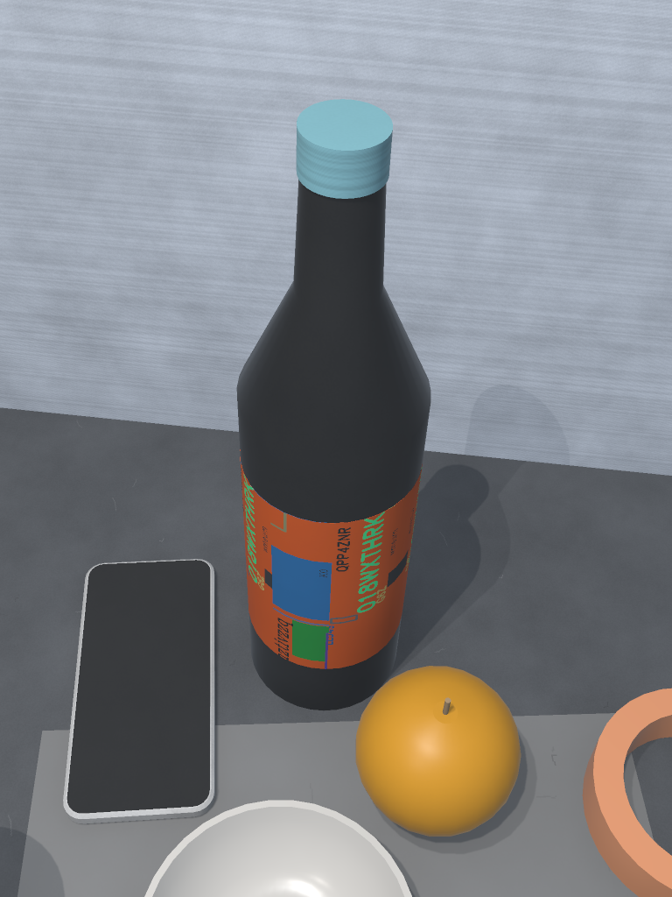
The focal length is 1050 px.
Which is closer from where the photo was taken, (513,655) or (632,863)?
(632,863)

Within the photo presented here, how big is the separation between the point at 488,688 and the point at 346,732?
84 mm

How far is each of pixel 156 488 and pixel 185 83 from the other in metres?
0.226

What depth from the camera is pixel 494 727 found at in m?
0.451

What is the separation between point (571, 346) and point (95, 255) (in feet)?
0.988

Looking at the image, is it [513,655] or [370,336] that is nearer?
[370,336]

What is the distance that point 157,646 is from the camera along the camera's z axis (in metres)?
0.536

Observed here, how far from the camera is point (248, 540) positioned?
1.511ft

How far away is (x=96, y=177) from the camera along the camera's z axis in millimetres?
606

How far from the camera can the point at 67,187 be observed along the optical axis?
2.013 feet

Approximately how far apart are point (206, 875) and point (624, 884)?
185 mm

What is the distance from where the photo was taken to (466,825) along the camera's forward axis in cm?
45.1

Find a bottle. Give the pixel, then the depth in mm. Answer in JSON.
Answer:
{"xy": [332, 432], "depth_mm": 381}

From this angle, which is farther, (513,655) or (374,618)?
(513,655)

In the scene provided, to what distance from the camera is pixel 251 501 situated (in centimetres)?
43.1

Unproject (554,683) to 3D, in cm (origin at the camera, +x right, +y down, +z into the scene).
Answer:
(11.1, 12.0, 53.8)

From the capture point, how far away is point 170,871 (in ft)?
1.445

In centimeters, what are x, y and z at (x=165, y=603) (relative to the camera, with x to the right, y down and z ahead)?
(-8.9, 8.2, 55.3)
